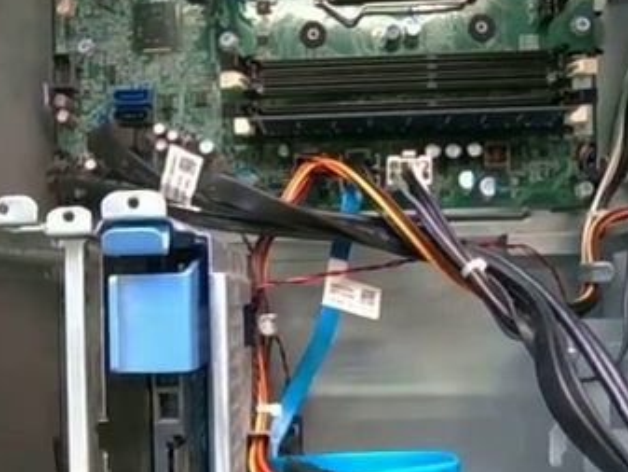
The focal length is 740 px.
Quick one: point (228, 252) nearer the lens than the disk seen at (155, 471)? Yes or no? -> No.
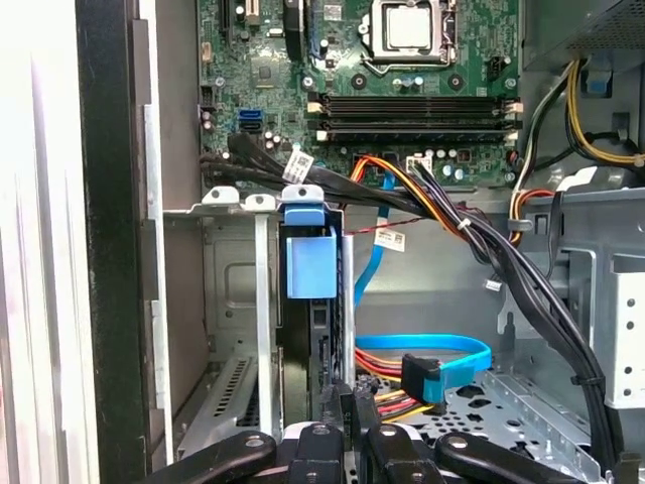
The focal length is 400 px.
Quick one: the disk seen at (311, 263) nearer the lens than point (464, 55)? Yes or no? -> Yes.
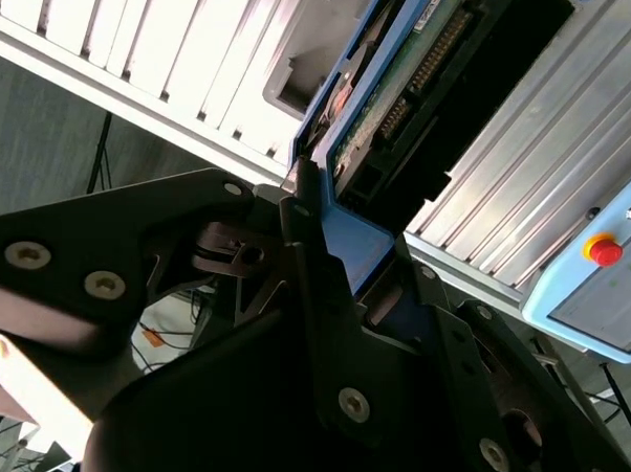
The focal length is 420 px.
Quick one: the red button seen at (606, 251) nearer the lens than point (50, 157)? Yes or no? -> Yes.
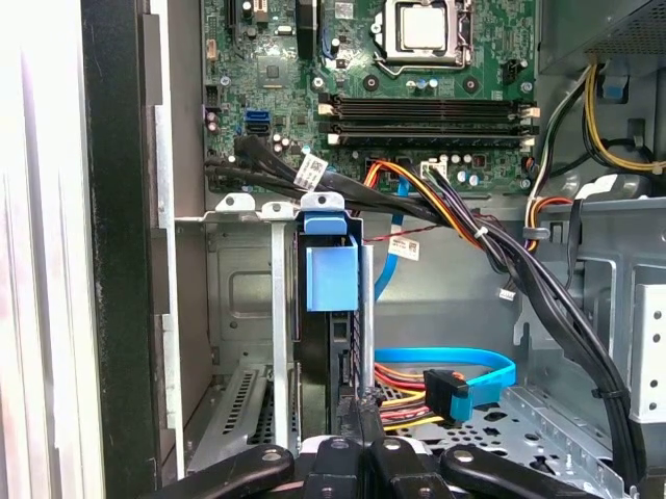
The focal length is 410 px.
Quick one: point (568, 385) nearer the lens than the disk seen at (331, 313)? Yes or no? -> No.
